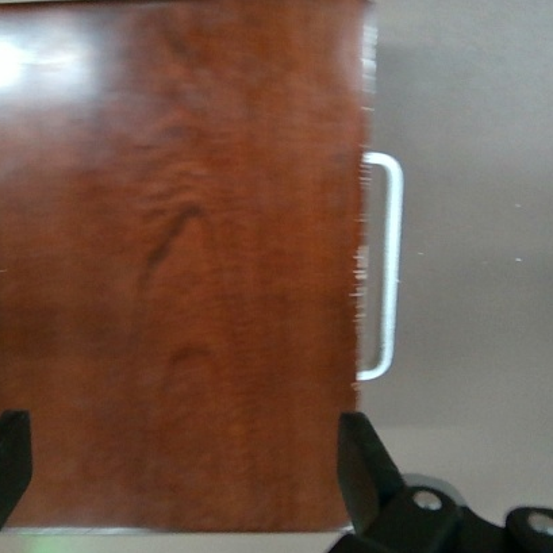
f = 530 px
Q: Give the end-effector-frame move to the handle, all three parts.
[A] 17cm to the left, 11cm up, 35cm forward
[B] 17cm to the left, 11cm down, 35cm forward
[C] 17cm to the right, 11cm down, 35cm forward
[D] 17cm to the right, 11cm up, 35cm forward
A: [D]
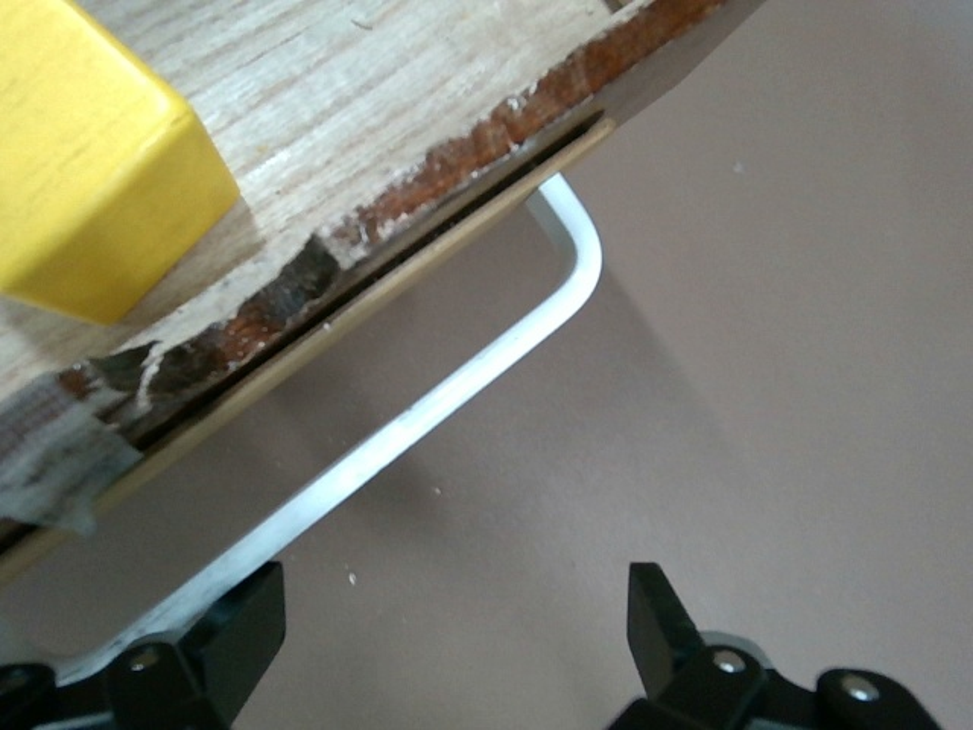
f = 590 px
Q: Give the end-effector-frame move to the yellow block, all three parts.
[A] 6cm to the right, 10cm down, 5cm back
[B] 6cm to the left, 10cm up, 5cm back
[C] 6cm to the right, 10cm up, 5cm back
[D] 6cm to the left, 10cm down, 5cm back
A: [B]
